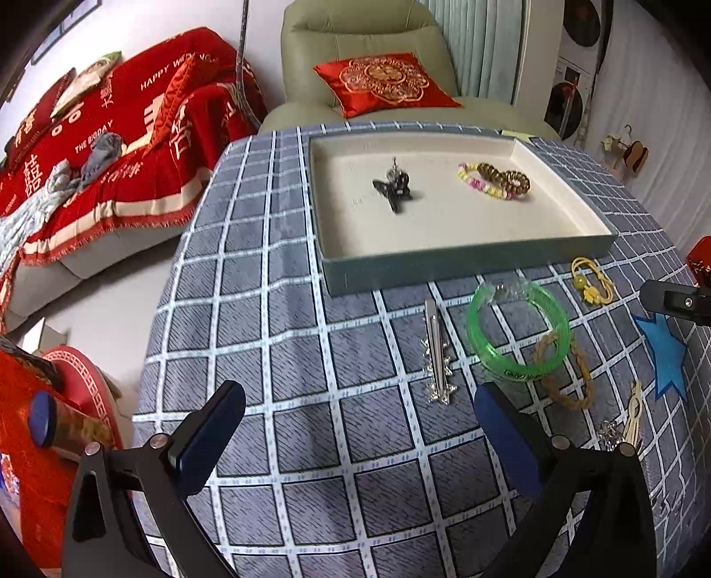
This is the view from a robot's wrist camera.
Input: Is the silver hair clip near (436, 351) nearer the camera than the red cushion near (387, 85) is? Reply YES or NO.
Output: YES
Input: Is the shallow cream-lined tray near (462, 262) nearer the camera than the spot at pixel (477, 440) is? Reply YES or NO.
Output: NO
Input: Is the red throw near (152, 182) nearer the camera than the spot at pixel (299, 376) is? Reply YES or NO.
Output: NO
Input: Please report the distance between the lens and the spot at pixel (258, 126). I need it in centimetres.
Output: Maybe 65.6 cm.
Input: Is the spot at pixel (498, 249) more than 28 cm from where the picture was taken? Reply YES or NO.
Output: NO
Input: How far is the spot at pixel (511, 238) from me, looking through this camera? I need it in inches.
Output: That's 8.3 in.
